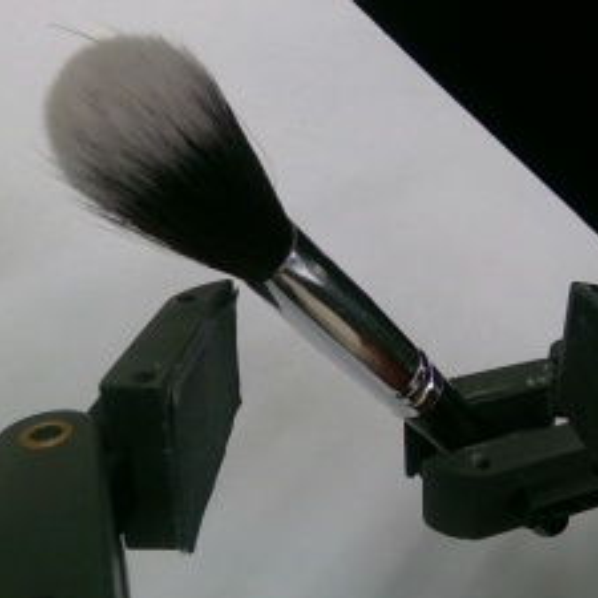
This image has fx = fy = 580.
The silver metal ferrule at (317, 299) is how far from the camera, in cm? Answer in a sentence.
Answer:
The silver metal ferrule at (317, 299) sits 9.5cm from the camera.
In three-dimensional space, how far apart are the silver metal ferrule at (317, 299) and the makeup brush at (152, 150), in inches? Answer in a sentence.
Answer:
The Euclidean distance from the silver metal ferrule at (317, 299) to the makeup brush at (152, 150) measures 1.4in.
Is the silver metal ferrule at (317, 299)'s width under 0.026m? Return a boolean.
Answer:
True
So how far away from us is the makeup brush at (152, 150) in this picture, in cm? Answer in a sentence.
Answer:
From the viewpoint of this photo, the makeup brush at (152, 150) is 7.3cm away.
